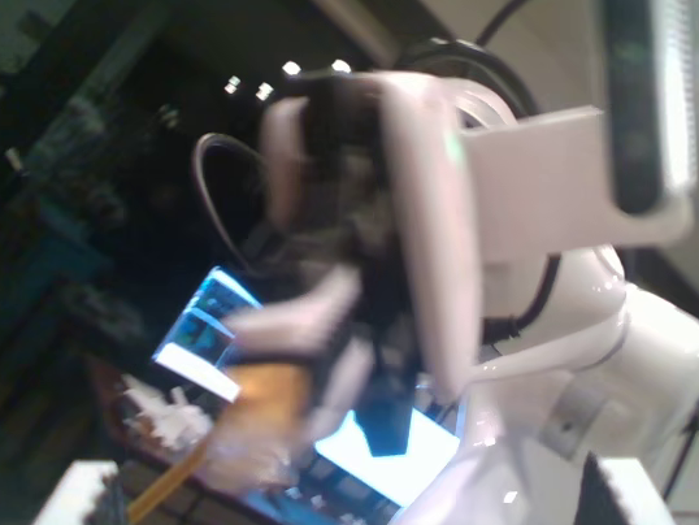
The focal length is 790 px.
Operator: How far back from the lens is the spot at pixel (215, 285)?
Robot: roughly 6.9 feet
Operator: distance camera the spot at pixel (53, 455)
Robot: roughly 6.8 feet
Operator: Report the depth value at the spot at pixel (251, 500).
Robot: roughly 6.3 feet
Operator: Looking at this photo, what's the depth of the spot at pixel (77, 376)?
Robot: roughly 7.6 feet
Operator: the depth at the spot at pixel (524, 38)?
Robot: roughly 9.5 feet
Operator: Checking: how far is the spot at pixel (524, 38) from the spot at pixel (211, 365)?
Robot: roughly 5.5 feet
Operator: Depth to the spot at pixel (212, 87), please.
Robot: roughly 10.3 feet
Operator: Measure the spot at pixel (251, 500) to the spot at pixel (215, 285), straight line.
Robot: roughly 1.8 feet
